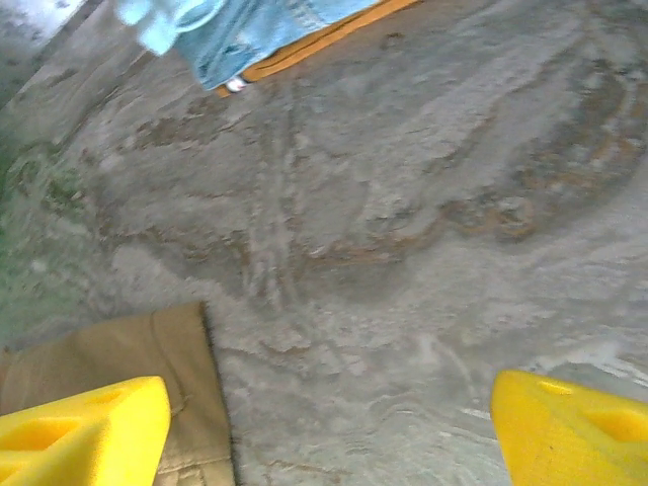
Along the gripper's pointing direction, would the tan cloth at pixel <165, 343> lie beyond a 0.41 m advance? no
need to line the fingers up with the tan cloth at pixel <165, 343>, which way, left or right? left
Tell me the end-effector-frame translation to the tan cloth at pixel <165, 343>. left: 0.125 m, down: 0.130 m, forward: 0.176 m
